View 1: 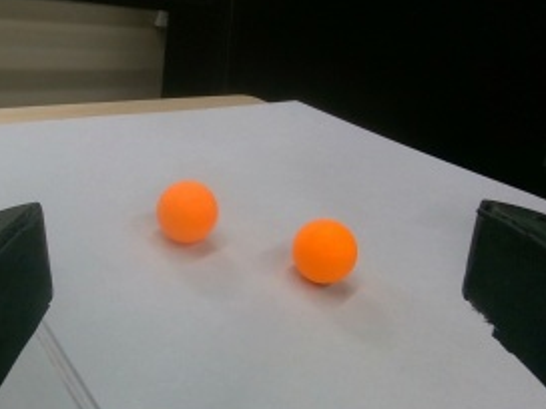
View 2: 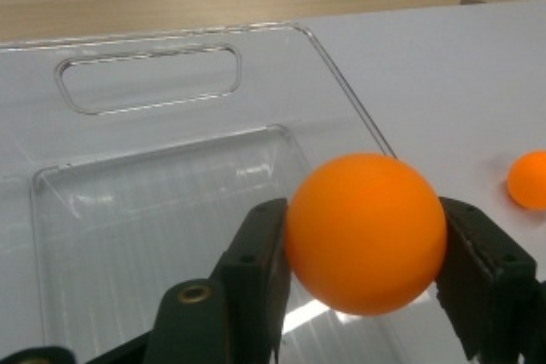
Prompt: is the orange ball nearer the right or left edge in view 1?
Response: left

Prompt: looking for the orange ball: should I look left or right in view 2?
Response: right

